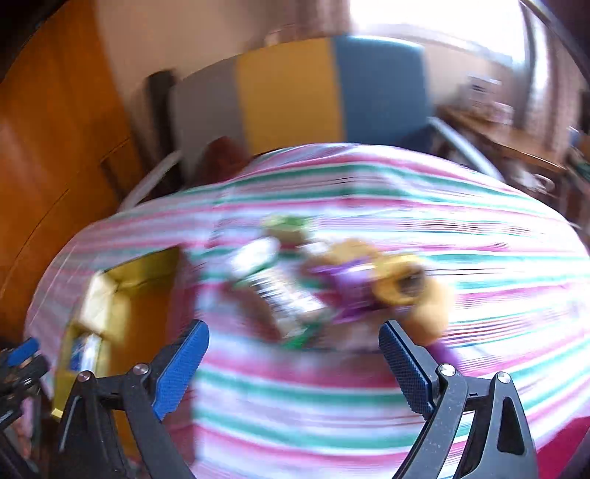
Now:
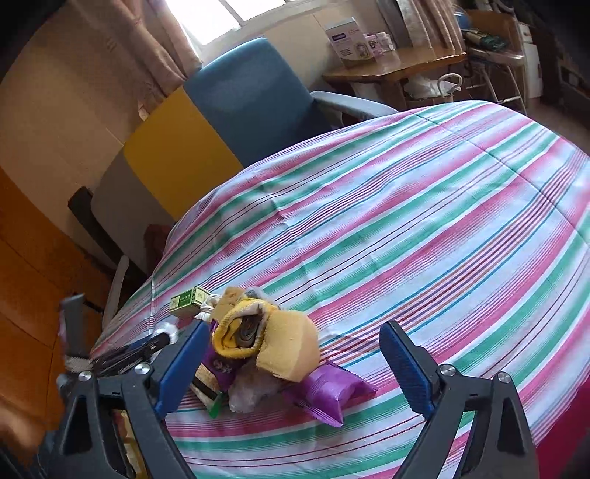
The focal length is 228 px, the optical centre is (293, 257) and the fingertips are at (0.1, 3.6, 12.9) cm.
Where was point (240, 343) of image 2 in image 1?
[400, 290]
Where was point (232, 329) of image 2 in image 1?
[398, 276]
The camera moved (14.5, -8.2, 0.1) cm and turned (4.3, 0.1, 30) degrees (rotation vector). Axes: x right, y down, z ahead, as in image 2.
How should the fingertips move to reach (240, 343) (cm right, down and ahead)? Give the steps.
Same point in image 1: (400, 290)
Lens distortion: too large to triangulate
Estimated depth ≈ 18.3 cm
Right of the camera ≈ -4.6 cm
Down from the camera ≈ 7.5 cm
From the fingertips = (right, down, depth) − fingertips = (-4.6, 7.5, 18.3) − (0.1, 3.6, 12.9) = (-4.7, 3.9, 5.4) cm
Between the fingers? no
